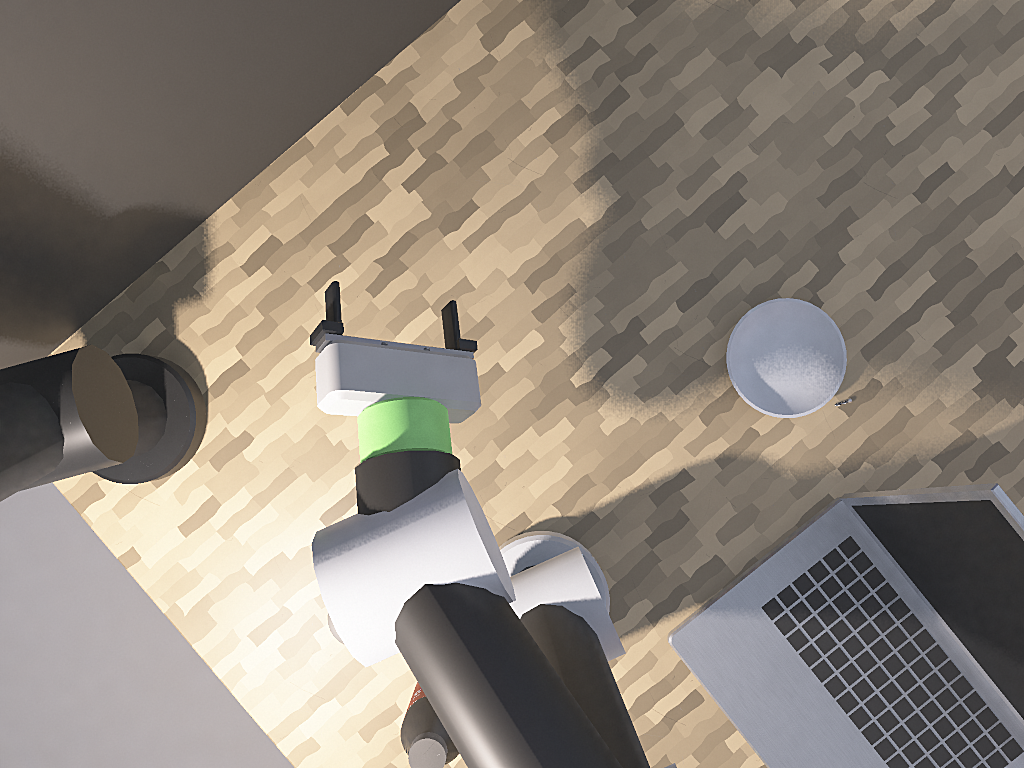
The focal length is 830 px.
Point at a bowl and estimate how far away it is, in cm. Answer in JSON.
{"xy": [786, 358], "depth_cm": 82.1}
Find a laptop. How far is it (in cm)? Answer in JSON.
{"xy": [876, 635], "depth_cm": 80.4}
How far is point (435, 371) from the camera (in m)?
0.61
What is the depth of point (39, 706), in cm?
149.7
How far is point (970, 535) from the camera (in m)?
0.67
